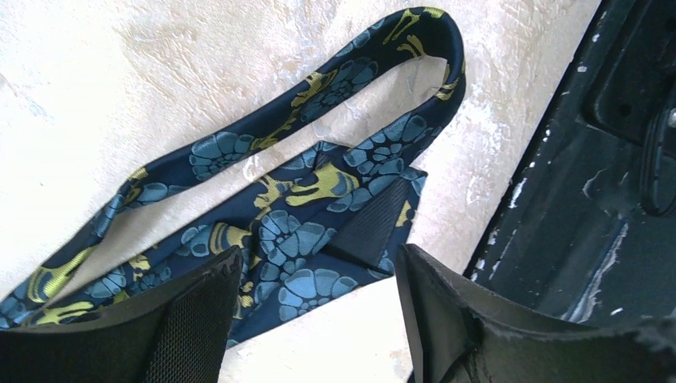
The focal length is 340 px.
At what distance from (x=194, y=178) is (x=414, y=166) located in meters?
0.109

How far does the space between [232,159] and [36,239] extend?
120mm

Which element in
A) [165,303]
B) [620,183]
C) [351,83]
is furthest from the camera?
[620,183]

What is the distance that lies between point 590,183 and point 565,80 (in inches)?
2.16

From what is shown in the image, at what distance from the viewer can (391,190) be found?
17.6 cm

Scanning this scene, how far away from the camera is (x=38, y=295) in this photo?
150mm

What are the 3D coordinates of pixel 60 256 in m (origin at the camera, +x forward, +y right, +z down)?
(0.151, -0.126, 0.028)

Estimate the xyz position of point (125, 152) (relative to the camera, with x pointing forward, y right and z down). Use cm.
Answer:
(17.2, -11.0, -2.1)

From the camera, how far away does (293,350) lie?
19.8 cm

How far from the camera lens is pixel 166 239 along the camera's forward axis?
0.177 metres

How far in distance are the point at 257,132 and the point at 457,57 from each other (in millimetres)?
88

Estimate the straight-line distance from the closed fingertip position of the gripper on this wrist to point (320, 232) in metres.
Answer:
0.027

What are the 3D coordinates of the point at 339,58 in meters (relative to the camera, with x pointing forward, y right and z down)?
(0.142, -0.001, -0.056)

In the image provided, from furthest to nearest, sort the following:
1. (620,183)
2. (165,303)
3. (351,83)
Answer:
(620,183)
(351,83)
(165,303)

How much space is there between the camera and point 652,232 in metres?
0.180

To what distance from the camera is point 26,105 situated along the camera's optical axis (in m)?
0.166

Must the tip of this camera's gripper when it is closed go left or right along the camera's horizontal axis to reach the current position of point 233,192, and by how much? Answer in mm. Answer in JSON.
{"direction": "left", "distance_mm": 49}

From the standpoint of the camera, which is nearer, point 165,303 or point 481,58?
point 165,303

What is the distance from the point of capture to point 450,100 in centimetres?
13.7

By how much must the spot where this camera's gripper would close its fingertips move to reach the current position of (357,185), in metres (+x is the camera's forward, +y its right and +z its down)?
(0.014, 0.015, -0.029)

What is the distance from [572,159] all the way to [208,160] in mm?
181

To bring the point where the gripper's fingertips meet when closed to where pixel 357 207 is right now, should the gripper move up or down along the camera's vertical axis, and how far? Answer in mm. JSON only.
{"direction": "up", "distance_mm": 19}

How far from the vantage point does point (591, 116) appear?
0.551 feet

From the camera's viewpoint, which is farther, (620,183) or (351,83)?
(620,183)

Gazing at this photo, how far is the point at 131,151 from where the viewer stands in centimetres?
17.2

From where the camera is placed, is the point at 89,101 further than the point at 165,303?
Yes

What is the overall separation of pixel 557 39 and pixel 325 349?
0.205 metres
